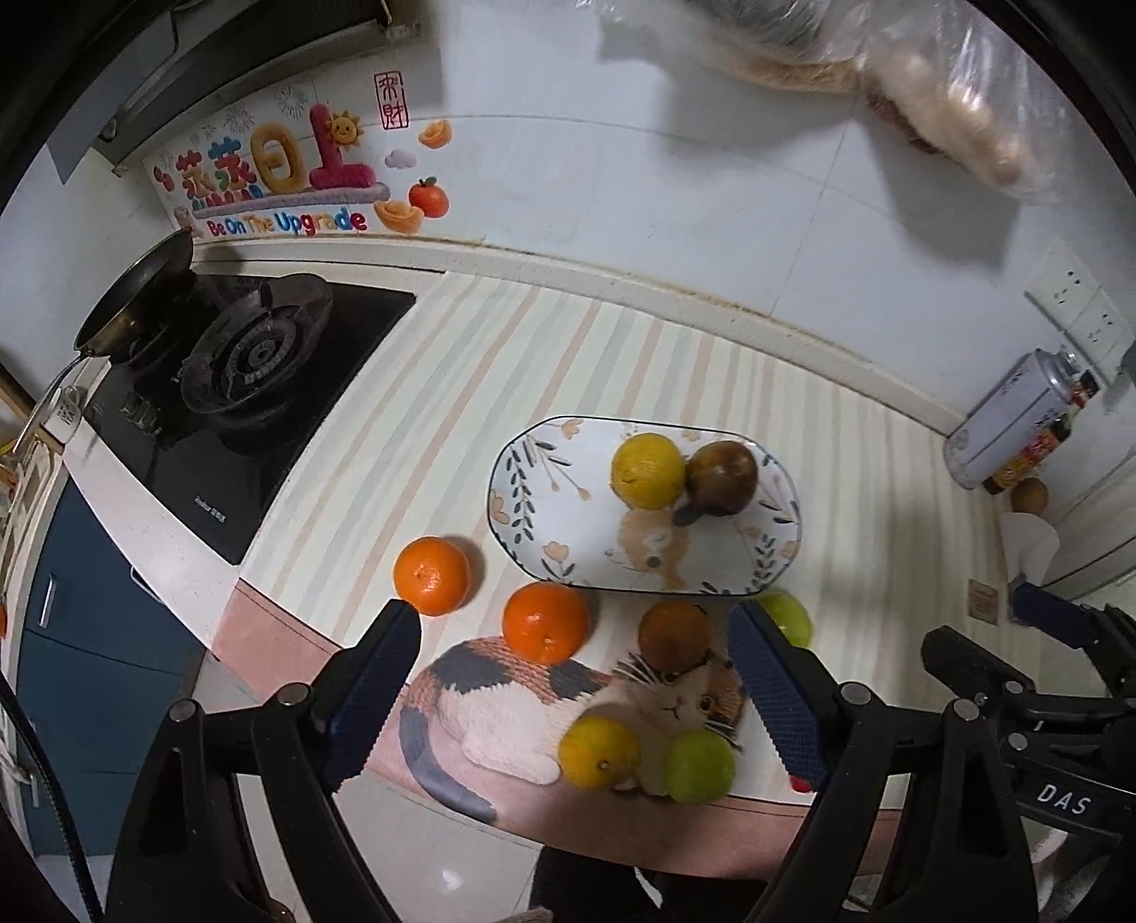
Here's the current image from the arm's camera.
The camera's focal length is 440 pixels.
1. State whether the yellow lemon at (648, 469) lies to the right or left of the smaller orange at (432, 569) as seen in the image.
Right
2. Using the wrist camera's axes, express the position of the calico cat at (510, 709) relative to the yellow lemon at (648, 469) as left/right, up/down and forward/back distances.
Left 11 centimeters, down 19 centimeters and back 3 centimeters
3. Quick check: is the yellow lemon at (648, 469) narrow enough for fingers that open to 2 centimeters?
No
